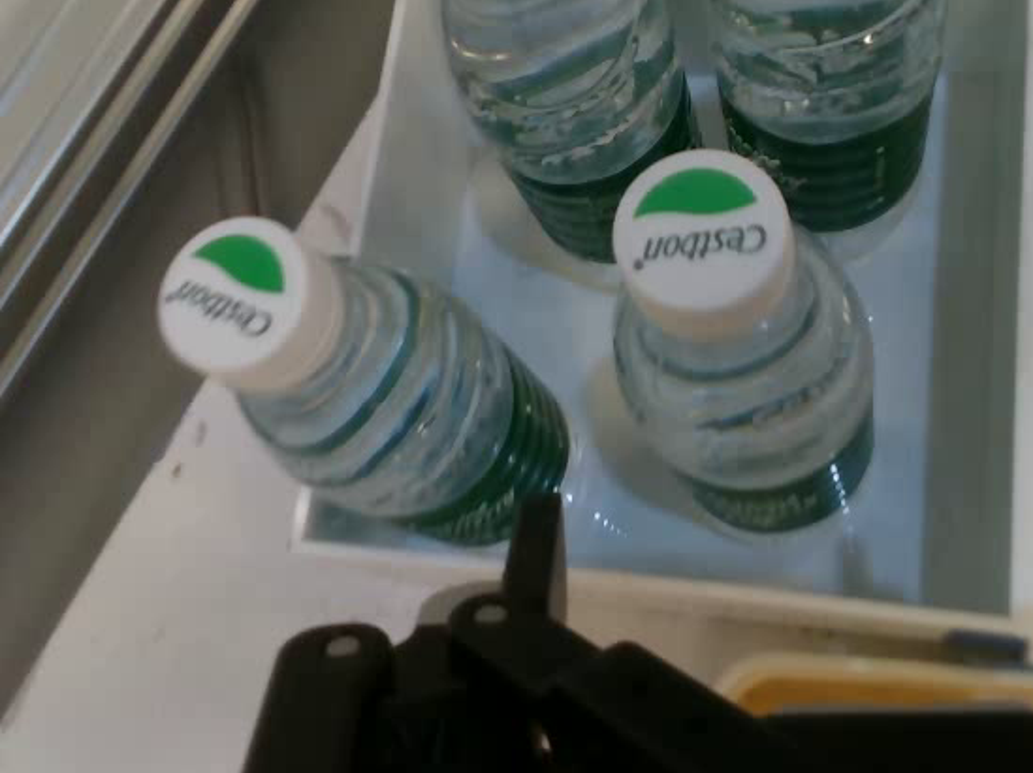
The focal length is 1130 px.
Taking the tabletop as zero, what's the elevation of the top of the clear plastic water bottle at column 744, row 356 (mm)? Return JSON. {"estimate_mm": 193}
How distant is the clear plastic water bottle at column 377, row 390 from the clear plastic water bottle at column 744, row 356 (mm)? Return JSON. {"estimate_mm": 82}
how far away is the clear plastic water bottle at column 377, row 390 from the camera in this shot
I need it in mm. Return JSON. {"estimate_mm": 249}
